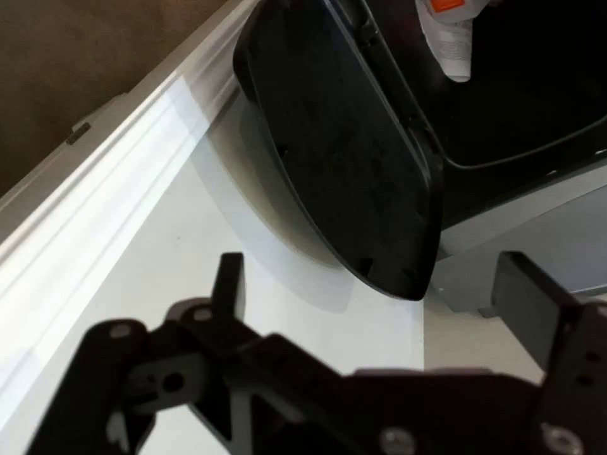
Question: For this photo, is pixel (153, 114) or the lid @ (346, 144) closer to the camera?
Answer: pixel (153, 114)

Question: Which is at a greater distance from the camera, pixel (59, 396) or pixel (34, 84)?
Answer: pixel (34, 84)

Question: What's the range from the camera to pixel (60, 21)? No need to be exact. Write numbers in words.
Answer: one hundred thirty-one centimetres

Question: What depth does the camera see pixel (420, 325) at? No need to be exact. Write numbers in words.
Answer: ninety-one centimetres

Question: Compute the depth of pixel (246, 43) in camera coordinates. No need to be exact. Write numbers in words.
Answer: forty-six centimetres

